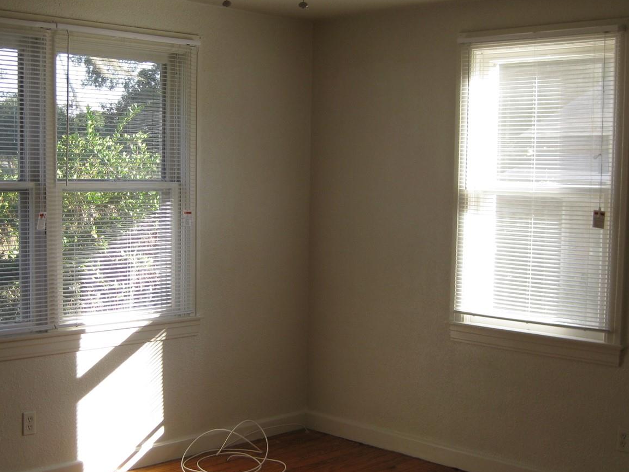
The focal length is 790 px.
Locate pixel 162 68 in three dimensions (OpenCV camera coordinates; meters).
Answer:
(-0.81, -0.89, 4.18)

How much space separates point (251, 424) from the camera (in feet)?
15.4

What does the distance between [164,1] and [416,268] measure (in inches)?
78.2

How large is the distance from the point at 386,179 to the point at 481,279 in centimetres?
80

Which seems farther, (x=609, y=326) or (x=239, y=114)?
(x=239, y=114)

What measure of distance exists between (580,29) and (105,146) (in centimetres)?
237

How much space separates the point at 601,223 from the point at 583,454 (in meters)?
1.13

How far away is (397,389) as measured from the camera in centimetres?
456

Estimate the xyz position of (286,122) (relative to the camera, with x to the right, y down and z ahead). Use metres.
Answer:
(-0.17, -0.68, 4.77)

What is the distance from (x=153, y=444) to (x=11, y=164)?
1.68 m

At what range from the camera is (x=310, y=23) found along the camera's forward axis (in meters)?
4.86

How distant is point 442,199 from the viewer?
171 inches

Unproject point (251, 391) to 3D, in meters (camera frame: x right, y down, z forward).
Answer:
(-0.38, 0.93, 4.69)

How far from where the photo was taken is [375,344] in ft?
15.2

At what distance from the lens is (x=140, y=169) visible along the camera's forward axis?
4.10 m

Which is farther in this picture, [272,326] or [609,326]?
[272,326]

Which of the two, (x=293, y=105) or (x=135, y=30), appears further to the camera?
(x=293, y=105)

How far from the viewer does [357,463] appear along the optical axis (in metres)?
4.35

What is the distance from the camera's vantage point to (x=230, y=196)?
452cm

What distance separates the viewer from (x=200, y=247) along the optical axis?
14.4ft

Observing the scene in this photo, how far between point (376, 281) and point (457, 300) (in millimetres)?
539
